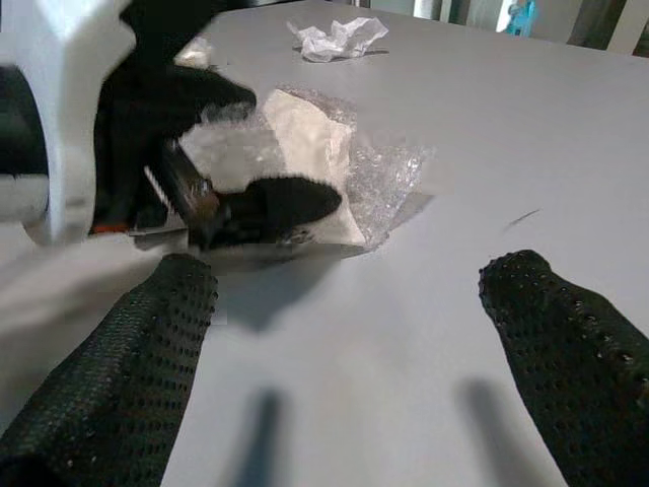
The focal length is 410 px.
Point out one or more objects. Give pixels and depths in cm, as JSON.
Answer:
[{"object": "wrapper", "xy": [325, 152], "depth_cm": 20.1}]

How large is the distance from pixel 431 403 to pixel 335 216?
0.094 m

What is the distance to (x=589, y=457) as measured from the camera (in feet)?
0.218

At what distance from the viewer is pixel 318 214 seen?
18.1 cm

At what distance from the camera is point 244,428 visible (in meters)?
0.144

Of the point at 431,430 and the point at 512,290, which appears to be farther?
the point at 431,430

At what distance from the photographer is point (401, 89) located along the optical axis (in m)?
0.410

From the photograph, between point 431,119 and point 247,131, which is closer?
point 247,131

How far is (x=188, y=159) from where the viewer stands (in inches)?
5.62

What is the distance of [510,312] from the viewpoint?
0.290 feet

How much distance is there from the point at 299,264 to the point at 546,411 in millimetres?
148

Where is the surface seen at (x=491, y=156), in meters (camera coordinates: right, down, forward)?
(0.119, -0.059, 0.290)

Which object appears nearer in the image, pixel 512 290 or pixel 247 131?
pixel 512 290

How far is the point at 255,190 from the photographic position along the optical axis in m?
0.161

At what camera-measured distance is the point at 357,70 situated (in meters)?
0.468

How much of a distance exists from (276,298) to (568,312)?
0.140 meters

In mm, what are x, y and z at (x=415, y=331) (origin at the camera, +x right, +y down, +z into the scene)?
(39, 39, 174)
